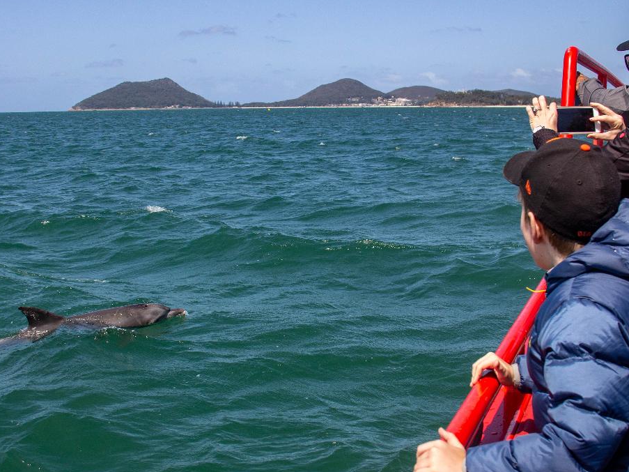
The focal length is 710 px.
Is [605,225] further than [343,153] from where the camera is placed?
No

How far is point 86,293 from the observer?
482 inches

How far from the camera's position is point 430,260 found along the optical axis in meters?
12.9

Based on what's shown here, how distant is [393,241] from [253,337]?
231 inches

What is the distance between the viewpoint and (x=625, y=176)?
2914 millimetres

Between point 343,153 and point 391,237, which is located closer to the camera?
point 391,237

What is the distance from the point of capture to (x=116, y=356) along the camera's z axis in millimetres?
9095

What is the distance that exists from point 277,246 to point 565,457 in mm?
12469

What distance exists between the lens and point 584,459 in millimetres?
1991

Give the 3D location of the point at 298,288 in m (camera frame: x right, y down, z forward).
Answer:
(-0.26, 0.86, 11.73)

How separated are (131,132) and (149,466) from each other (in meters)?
72.1

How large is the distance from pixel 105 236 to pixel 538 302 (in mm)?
14356

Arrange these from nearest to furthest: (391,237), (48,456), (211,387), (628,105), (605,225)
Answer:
(605,225), (628,105), (48,456), (211,387), (391,237)

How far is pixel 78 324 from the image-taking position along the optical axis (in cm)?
1015

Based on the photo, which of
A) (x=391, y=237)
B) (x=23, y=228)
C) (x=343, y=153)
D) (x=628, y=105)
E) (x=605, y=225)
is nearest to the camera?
(x=605, y=225)

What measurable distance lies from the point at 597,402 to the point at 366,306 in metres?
8.62

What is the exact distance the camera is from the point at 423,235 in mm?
15373

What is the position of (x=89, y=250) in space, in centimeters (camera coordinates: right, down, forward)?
(-485, 32, 1558)

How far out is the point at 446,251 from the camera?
13.6 metres

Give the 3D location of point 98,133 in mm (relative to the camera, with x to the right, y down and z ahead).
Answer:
(-21396, -10145, 71894)

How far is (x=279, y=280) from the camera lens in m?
12.3

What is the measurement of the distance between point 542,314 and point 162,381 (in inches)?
265

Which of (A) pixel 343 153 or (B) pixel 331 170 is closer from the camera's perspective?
(B) pixel 331 170
